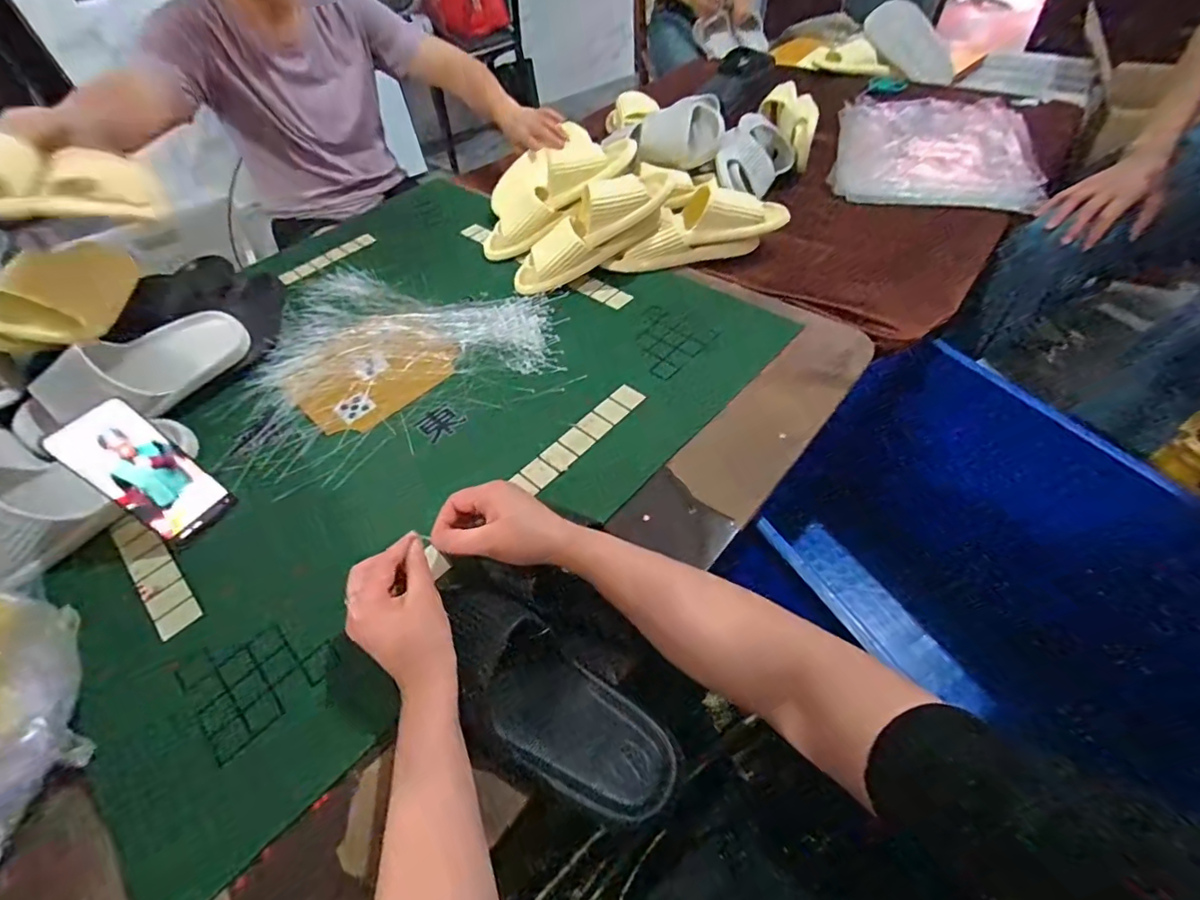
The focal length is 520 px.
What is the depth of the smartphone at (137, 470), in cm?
53.3
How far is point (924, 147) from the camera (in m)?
0.905
